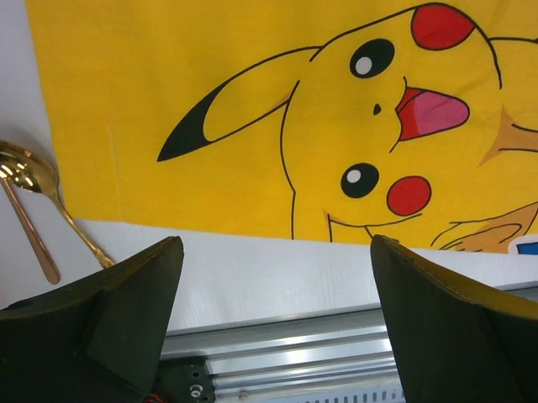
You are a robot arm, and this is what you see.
the gold utensil at x=25, y=168 lateral position vs fingertips - left by 17.5 centimetres
remaining gripper advance to the gold utensil at x=25, y=168 - 8.1 centimetres
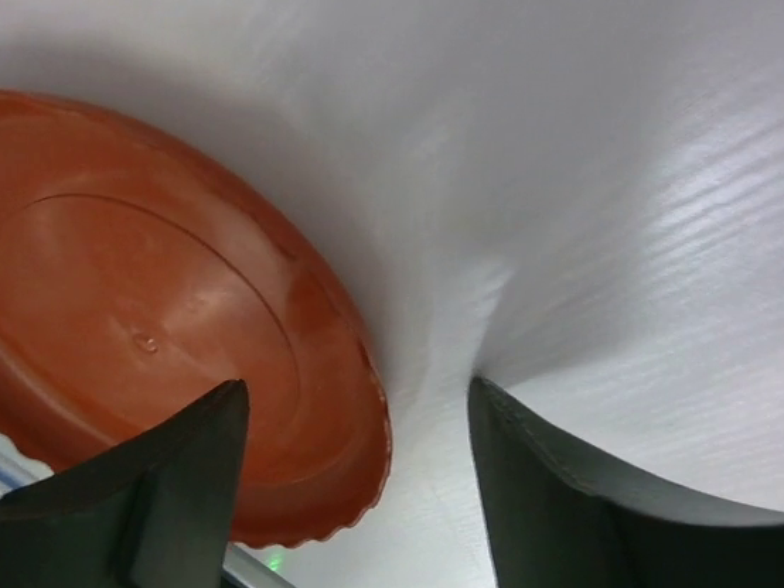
the red plate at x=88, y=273 lateral position vs fingertips - left by 7.7 centimetres
remaining gripper advance to the red plate - 3.0 centimetres
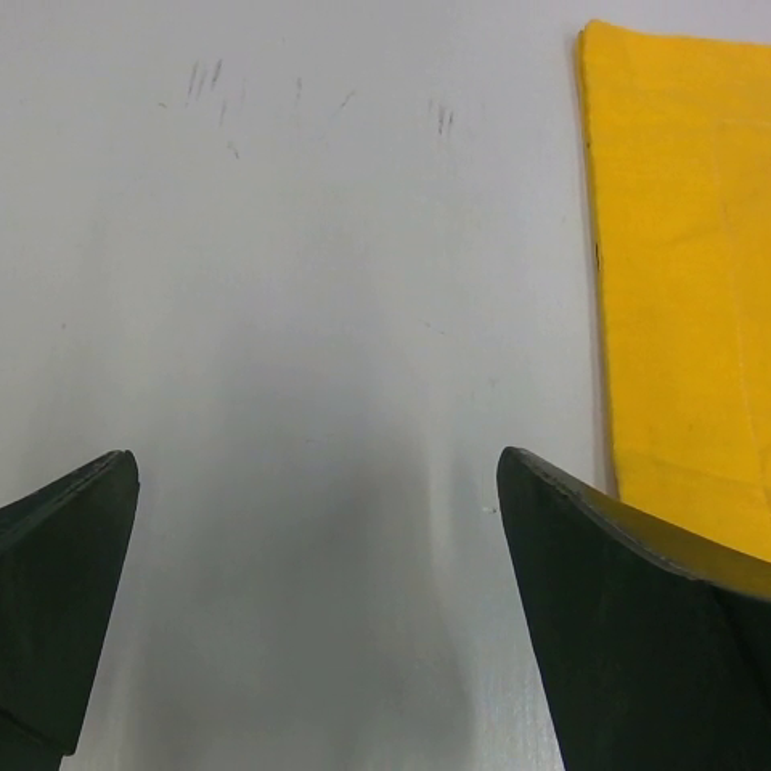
the fabric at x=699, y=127 lateral position vs fingertips - right by 14.3 centimetres
remaining gripper advance to the fabric - 14.3 centimetres
